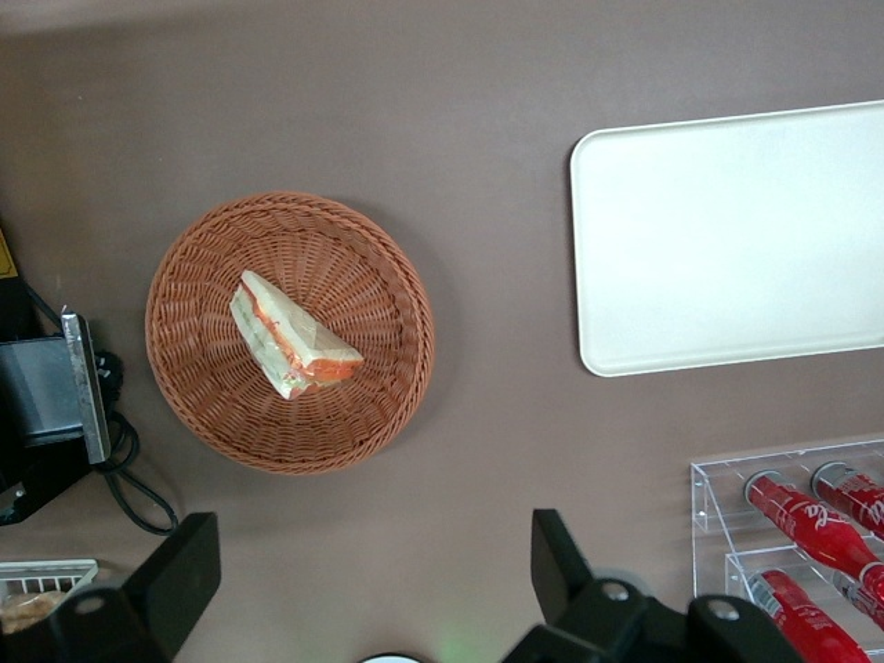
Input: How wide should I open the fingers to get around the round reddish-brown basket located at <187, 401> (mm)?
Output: 290 millimetres
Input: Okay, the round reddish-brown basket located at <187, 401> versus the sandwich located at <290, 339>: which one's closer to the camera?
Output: The sandwich
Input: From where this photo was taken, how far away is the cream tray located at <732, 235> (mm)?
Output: 580 millimetres
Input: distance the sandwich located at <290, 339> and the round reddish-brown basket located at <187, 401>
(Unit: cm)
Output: 16.4 centimetres
